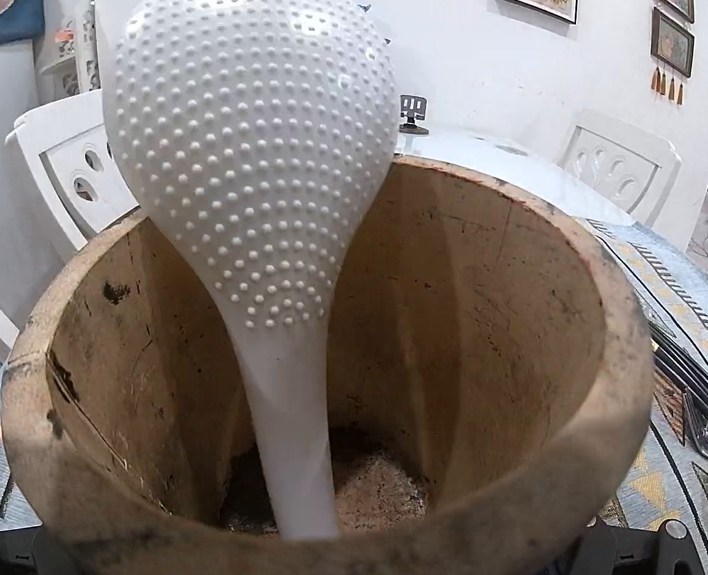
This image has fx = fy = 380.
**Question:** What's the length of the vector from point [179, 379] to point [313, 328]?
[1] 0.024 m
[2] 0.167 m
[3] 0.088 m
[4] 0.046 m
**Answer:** [4] 0.046 m

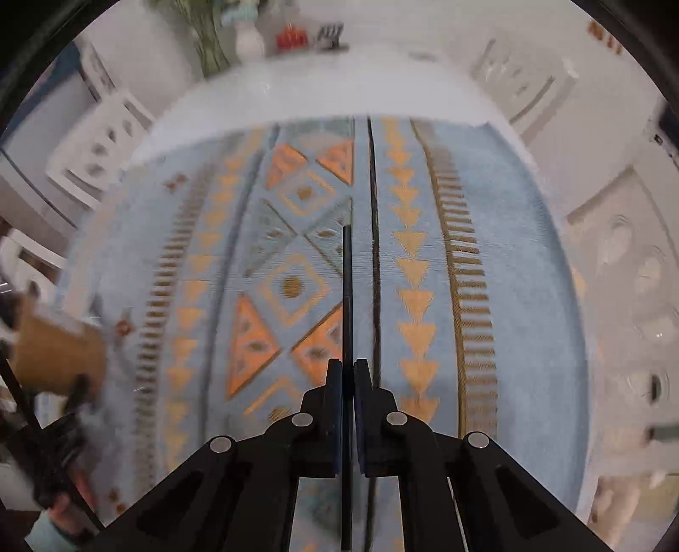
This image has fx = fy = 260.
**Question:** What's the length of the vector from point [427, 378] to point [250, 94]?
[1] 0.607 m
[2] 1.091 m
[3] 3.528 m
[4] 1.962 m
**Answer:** [1] 0.607 m

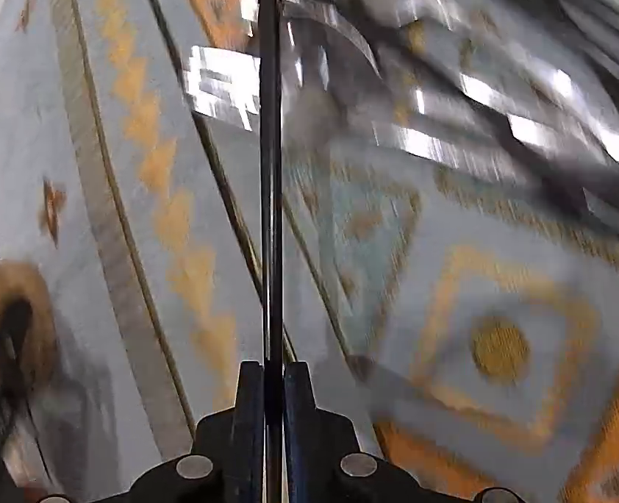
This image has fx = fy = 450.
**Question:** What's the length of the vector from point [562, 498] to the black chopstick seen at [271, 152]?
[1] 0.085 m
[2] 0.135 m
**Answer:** [2] 0.135 m

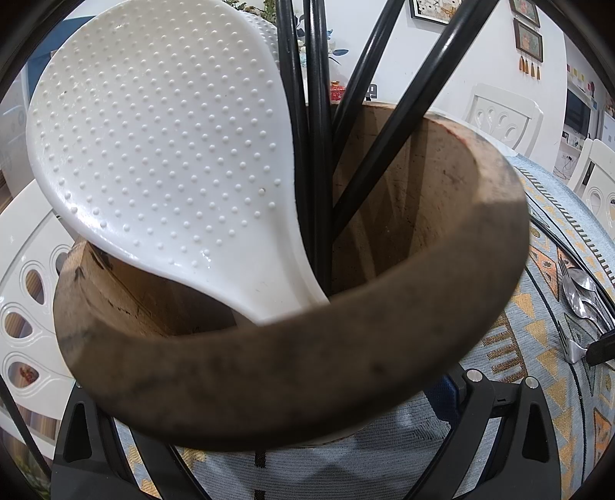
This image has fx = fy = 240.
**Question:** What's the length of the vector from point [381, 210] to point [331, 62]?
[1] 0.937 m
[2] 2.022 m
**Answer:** [1] 0.937 m

